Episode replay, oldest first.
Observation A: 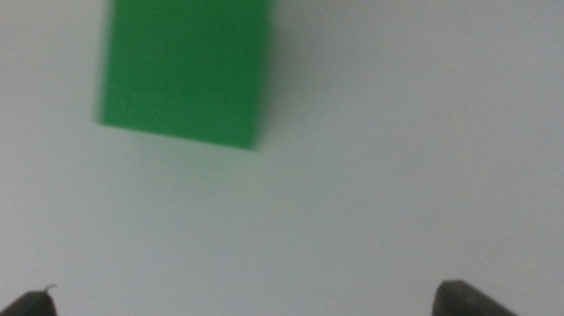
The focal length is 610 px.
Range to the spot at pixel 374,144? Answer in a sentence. From where the picture was taken, the spot at pixel 374,144 is about 23.7 centimetres away.
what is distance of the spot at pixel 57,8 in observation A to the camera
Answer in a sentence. In camera coordinates, the spot at pixel 57,8 in observation A has a depth of 22.9 centimetres.
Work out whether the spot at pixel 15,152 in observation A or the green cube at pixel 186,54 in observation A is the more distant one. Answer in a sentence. Given the spot at pixel 15,152 in observation A and the green cube at pixel 186,54 in observation A, the farther one from the lens is the spot at pixel 15,152 in observation A.
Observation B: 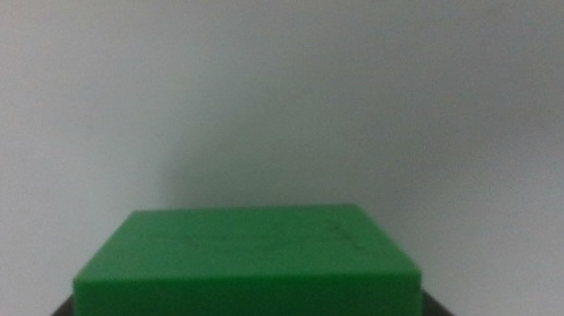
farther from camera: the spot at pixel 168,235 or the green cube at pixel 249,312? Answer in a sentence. Of the spot at pixel 168,235 and the green cube at pixel 249,312, the camera is farther from the spot at pixel 168,235.
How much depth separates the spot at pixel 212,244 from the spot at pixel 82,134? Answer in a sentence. The depth gap between the spot at pixel 212,244 and the farther spot at pixel 82,134 is 3.3 centimetres.
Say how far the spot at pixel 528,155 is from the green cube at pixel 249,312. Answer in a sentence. The distance from the spot at pixel 528,155 to the green cube at pixel 249,312 is 9.8 centimetres.
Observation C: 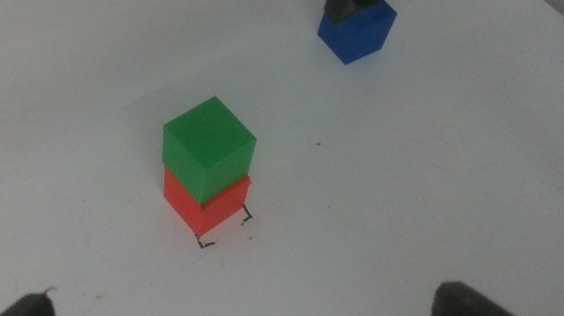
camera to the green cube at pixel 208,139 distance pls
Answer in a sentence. The range from the camera to the green cube at pixel 208,139 is 43.3 centimetres.
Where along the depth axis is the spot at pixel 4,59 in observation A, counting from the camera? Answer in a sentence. The spot at pixel 4,59 in observation A appears at a camera distance of 22.7 centimetres.
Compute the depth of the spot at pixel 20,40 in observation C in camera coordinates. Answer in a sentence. The spot at pixel 20,40 in observation C appears at a camera distance of 58.9 centimetres.
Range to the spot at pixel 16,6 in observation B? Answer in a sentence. The spot at pixel 16,6 in observation B lies at roughly 14.5 centimetres from the camera.
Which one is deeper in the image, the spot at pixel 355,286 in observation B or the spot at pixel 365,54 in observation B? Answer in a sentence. Comparing the spot at pixel 355,286 in observation B and the spot at pixel 365,54 in observation B, the more distant object is the spot at pixel 365,54 in observation B.
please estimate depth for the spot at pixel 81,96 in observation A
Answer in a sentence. Seen from the camera, the spot at pixel 81,96 in observation A lies at a depth of 22.9 centimetres.
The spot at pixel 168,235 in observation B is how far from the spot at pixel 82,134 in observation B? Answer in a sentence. Taking depth into account, the spot at pixel 82,134 in observation B and the spot at pixel 168,235 in observation B are 4.3 centimetres apart.
